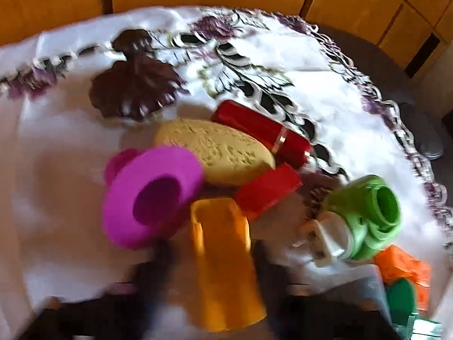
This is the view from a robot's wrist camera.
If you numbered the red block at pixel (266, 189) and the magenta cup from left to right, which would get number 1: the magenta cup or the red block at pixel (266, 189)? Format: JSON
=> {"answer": "the magenta cup"}
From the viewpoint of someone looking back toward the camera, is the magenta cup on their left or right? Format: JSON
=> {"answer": "right"}
